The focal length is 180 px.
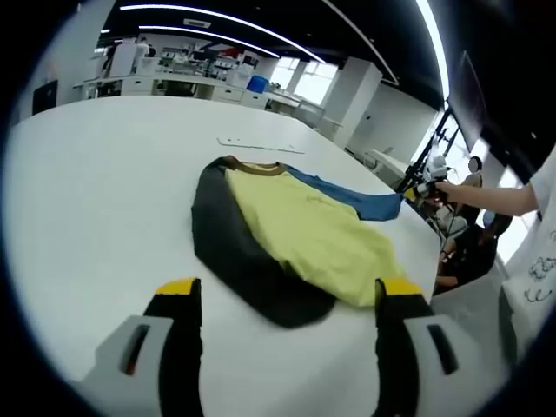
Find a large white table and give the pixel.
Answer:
(95, 191)

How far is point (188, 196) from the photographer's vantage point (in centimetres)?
24.7

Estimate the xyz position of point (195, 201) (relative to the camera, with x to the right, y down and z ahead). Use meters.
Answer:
(-0.125, -0.004, 0.230)

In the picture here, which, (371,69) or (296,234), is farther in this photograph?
(371,69)

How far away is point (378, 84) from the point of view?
146.75 inches

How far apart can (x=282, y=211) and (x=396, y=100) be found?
556.4 cm

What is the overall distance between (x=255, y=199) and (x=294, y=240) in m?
0.093

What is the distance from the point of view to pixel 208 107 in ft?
2.267

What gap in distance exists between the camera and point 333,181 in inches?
20.59

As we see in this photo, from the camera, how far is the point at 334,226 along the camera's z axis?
32.1cm

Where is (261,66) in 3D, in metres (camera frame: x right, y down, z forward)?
(-1.051, -5.735, 5.996)

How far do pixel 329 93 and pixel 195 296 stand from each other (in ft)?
18.898

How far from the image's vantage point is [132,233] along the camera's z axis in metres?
0.158

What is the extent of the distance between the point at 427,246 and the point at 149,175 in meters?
0.764

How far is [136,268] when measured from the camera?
13.3 centimetres

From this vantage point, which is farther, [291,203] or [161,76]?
[161,76]

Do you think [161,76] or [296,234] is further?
[161,76]

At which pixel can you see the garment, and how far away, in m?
(300, 230), 0.261 m

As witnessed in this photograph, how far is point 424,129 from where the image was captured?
11.520 feet

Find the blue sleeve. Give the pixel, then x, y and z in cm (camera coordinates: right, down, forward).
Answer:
(351,198), at (17.4, -1.6, 46.8)
